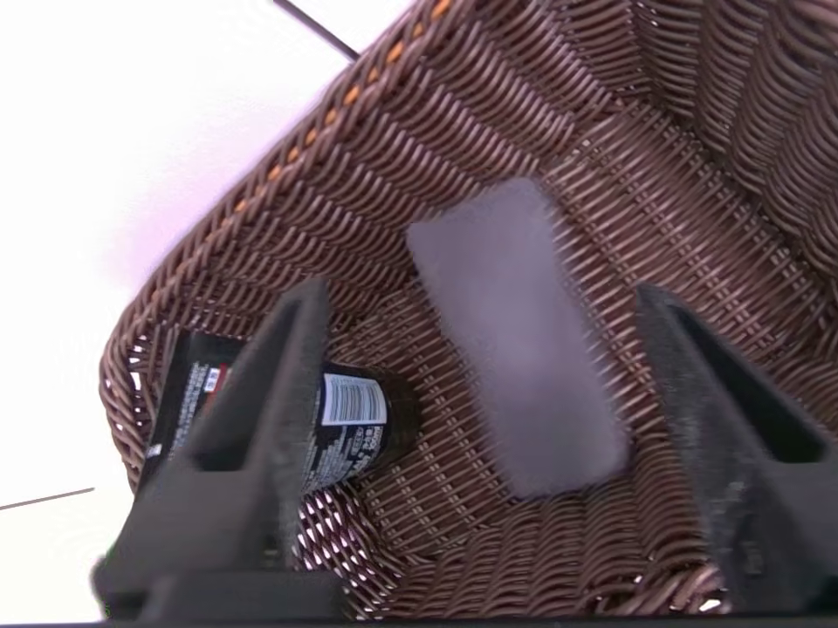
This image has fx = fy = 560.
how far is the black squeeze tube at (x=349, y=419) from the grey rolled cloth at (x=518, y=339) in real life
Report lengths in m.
0.084

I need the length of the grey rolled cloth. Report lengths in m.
0.137

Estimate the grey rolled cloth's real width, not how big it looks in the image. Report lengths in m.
0.064

